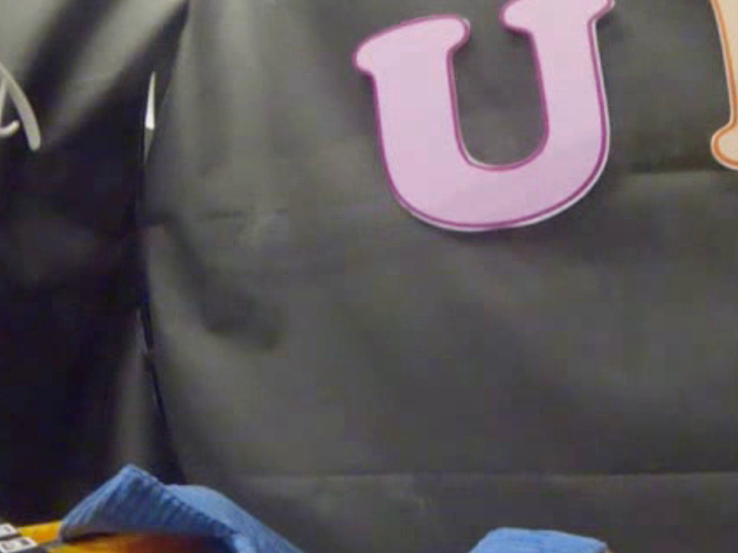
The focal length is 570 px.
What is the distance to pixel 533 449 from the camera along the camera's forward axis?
52.1cm

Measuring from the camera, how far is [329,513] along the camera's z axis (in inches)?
24.07

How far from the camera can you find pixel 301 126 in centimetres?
63.7

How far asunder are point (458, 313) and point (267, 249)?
0.238m

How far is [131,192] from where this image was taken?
670 millimetres

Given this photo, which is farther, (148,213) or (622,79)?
(148,213)

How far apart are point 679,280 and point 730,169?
5.32 inches

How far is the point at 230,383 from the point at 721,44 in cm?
67.0

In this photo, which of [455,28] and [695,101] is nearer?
[695,101]

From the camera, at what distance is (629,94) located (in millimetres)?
477

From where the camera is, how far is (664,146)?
46.3 centimetres

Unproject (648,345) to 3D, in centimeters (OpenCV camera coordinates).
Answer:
(26.1, 7.3, 47.2)

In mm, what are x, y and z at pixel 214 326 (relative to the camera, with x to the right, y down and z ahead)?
(-185, 60, 637)

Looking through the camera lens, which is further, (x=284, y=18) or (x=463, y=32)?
(x=284, y=18)

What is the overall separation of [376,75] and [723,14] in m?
0.381

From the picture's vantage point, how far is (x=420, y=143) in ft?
1.915

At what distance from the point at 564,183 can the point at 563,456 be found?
0.313 meters

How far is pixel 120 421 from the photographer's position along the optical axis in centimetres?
62.8

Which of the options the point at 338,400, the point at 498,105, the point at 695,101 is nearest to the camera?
the point at 695,101

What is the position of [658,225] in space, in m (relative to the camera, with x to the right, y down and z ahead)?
(0.266, -0.060, 0.468)

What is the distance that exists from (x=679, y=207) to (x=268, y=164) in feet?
1.493

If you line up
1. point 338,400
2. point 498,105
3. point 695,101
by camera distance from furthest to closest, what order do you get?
1. point 338,400
2. point 498,105
3. point 695,101

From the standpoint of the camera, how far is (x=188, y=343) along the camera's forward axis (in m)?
0.637
